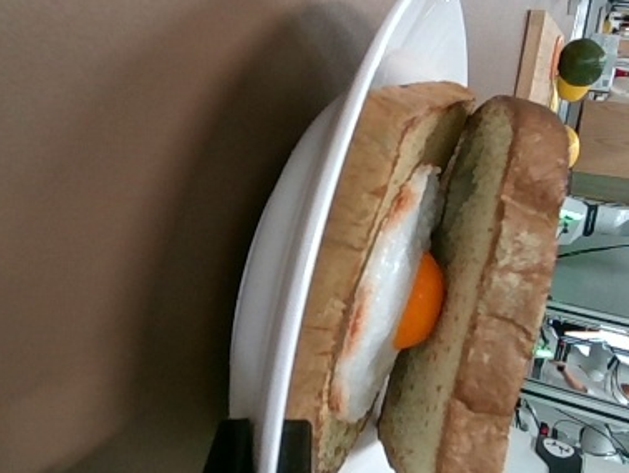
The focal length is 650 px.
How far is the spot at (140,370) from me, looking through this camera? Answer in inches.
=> 6 inches.
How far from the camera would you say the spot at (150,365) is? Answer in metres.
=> That's 0.15 metres.
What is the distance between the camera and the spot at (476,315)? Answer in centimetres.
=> The depth is 17 centimetres.
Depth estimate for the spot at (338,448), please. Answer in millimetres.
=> The camera is 212 millimetres from the spot at (338,448).
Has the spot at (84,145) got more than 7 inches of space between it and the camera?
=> No
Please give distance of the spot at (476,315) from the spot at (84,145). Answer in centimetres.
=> 11 centimetres or so.
